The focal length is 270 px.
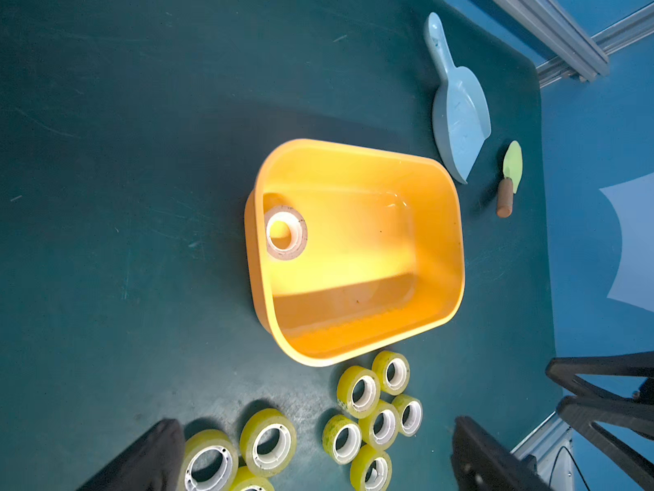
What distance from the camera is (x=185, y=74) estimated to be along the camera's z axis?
0.749 feet

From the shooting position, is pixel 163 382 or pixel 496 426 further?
pixel 496 426

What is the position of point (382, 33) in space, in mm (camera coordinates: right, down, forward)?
(69, -248, 360)

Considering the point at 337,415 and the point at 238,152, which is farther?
the point at 337,415

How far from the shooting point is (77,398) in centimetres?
17.5

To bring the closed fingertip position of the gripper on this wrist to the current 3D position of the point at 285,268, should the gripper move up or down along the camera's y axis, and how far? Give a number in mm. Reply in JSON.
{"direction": "up", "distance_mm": 34}

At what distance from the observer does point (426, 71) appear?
1.334 ft

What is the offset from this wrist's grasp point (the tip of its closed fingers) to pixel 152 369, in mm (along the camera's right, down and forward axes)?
(-130, 32, 107)

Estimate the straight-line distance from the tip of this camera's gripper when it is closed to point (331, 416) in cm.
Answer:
22.7

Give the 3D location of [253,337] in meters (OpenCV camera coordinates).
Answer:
(-0.067, 0.078, 0.244)

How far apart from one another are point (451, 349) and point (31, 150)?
0.486m

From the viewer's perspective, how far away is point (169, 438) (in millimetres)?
81

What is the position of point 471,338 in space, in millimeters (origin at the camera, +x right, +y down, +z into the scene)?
(231, 140, 440)

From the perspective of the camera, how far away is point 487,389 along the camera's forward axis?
457 mm

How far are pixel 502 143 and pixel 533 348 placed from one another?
385mm

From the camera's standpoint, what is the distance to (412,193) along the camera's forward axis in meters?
0.338

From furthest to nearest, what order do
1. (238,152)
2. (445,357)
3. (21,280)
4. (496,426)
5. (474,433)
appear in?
(496,426) → (445,357) → (238,152) → (21,280) → (474,433)

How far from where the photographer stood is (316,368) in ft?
0.916

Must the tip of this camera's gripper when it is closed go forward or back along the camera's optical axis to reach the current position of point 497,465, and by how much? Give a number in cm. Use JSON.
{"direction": "back", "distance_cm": 2.2}

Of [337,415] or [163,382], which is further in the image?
[337,415]

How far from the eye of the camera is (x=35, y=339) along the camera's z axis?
0.547 feet

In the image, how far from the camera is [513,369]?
50.8cm

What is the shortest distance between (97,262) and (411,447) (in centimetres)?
39.7

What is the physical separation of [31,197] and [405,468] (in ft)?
1.480

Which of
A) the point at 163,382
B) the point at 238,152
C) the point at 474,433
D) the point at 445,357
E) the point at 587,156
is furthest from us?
the point at 587,156

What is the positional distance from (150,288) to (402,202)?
286 millimetres

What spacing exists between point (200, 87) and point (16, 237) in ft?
0.533
